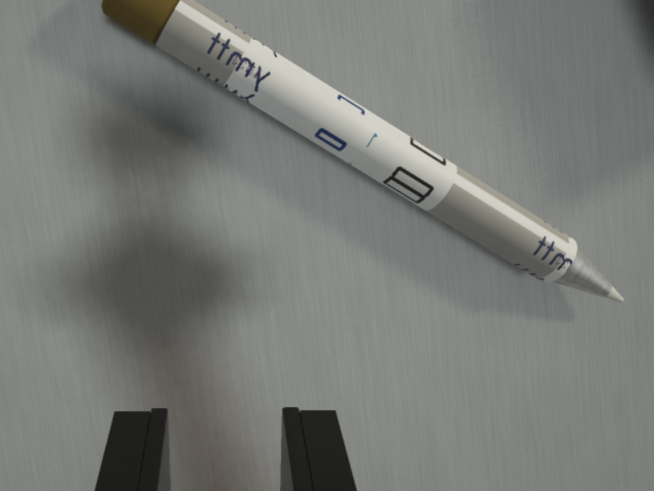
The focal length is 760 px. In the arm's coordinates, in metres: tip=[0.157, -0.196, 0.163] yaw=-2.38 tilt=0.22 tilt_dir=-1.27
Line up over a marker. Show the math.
Marker: at (360, 138)
Where the gripper would land: (194, 340)
Gap right in the picture: about 0.038 m
Gap up in the picture: about 0.050 m
Picture right, in the arm's axes = (cos(yaw), sin(yaw)) = (cos(-2.38), sin(-2.38)) = (-0.724, -0.690)
Picture up, in the arm's axes = (-sin(yaw), cos(yaw)) = (0.690, -0.724)
Move = gap right * picture right + gap up * picture up = 0.038 * (-0.724, -0.690) + 0.050 * (0.690, -0.724) = (0.007, -0.062) m
New position = tip + move = (0.157, -0.196) + (0.007, -0.062) = (0.164, -0.258) m
Length of the move = sqrt(0.007^2 + (-0.062)^2) = 0.062 m
Lined up before the move (within 0.02 m)? 0.062 >= 0.02, so no
